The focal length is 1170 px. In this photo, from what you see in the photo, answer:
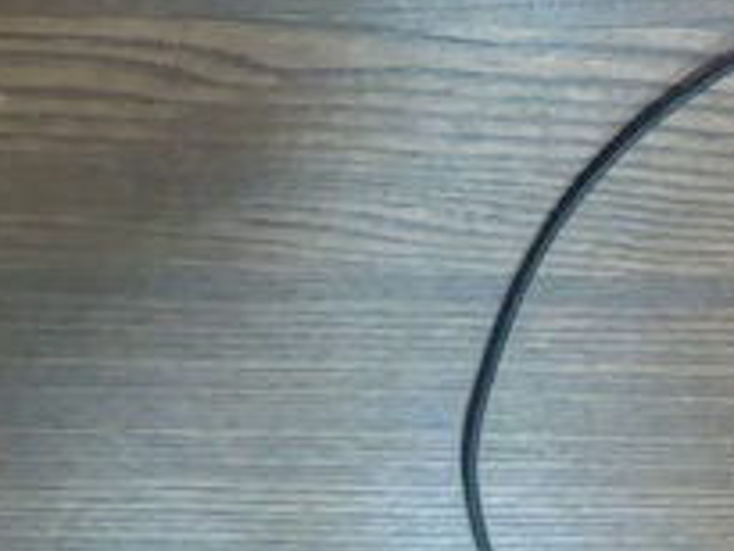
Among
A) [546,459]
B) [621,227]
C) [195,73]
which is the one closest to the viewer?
[195,73]

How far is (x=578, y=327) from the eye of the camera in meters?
0.350

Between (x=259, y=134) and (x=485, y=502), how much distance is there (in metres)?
0.134

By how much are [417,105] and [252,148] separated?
0.156 feet

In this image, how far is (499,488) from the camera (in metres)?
0.365

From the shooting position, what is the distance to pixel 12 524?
0.355m

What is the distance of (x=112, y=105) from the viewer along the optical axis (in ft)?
1.041

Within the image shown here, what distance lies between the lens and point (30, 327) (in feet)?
1.101

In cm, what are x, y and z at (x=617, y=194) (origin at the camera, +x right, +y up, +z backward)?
(7.3, 2.4, -33.8)

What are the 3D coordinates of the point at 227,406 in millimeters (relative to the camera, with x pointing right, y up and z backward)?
(-41, -37, -349)

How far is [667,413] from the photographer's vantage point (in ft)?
1.189

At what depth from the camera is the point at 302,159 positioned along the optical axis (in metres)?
0.327

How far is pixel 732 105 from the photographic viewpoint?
1.090ft

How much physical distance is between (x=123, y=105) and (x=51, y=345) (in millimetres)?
73

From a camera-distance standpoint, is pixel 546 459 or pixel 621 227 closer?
pixel 621 227

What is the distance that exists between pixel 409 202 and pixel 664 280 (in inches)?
3.18

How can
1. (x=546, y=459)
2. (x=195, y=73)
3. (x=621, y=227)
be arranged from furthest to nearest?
(x=546, y=459) > (x=621, y=227) > (x=195, y=73)

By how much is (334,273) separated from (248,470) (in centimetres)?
6.6

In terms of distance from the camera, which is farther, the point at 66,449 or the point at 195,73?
the point at 66,449

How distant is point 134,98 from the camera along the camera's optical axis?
31.7 cm

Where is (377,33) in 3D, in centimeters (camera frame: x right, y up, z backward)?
(0.3, 6.7, -31.7)

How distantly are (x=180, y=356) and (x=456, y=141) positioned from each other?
10.1 cm
